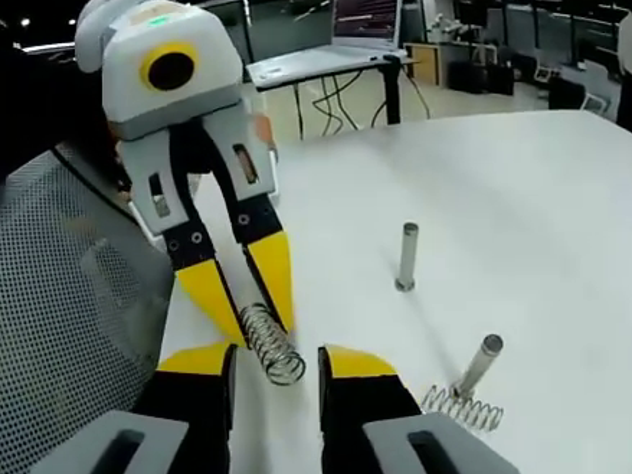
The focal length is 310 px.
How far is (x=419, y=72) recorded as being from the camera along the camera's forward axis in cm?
381.8

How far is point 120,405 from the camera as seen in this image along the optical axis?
6.58 inches

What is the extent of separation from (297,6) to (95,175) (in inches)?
209.25

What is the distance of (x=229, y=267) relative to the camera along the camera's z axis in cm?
28.7

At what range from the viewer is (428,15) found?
3878 millimetres

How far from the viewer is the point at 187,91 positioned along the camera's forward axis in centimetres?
12.8

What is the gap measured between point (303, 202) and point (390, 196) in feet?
0.353

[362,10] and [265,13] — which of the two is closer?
[362,10]

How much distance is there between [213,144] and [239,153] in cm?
1.6

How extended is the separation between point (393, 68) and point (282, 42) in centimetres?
501.5

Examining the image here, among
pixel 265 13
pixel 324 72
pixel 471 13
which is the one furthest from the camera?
pixel 265 13

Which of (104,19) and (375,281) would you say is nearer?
(104,19)

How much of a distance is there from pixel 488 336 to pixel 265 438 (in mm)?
136

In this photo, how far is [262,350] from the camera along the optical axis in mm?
123

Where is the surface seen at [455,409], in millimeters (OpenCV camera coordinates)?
(89, 106, 152)

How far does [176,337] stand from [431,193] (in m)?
0.316

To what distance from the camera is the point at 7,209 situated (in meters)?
0.138

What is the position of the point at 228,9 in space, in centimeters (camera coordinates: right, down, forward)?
(-137.0, -390.0, 400.5)

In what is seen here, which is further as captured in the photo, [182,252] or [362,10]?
[362,10]

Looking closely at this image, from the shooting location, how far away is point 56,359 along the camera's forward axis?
138mm

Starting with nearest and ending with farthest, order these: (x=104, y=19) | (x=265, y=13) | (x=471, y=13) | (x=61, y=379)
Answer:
(x=104, y=19)
(x=61, y=379)
(x=471, y=13)
(x=265, y=13)

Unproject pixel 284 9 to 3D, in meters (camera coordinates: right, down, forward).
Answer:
(-0.390, -3.781, 4.049)

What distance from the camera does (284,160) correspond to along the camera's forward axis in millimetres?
488
